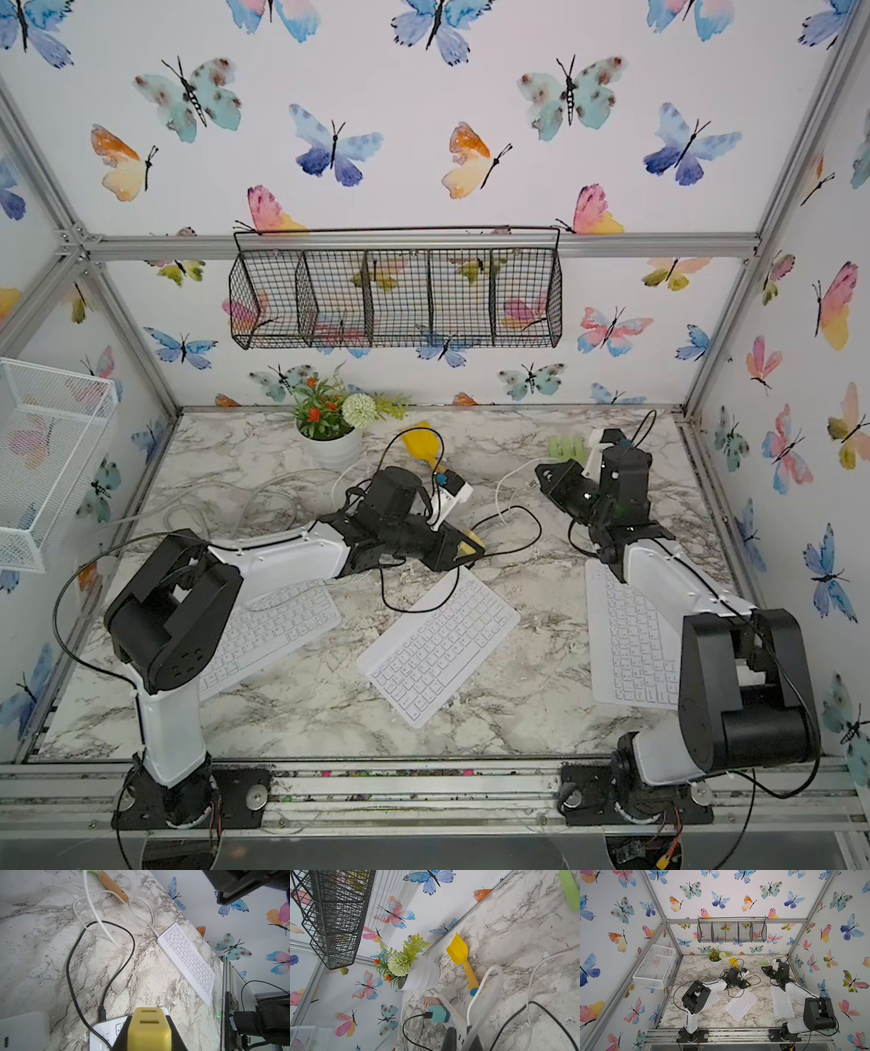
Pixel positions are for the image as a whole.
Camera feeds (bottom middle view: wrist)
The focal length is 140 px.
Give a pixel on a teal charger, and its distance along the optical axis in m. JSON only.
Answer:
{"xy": [439, 1013], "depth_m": 0.360}

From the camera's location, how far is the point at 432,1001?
1.316 ft

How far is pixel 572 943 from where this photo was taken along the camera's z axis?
0.181 m

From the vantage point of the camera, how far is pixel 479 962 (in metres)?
0.351

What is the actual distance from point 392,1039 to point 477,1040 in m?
0.855

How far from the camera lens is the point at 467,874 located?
14.63 inches

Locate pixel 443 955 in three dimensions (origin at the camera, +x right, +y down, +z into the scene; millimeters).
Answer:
(35, -19, 536)

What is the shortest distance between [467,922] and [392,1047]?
728 millimetres

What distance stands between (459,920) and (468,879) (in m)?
0.159

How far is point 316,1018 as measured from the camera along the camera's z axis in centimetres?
72.6

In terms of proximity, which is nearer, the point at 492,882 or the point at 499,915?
the point at 499,915

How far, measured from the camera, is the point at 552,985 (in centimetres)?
19.5

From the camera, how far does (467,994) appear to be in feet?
1.199

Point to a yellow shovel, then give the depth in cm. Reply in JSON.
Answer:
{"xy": [461, 954], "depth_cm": 42.4}

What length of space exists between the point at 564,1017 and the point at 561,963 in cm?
7.4

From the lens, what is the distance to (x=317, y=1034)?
573mm

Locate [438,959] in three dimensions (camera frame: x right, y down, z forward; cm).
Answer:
(1.8, -0.4, 56.3)

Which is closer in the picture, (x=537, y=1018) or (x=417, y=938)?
(x=537, y=1018)

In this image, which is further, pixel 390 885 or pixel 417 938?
pixel 390 885

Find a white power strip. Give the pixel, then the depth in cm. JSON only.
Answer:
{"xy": [456, 1020], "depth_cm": 34.4}

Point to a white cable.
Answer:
(468, 1012)
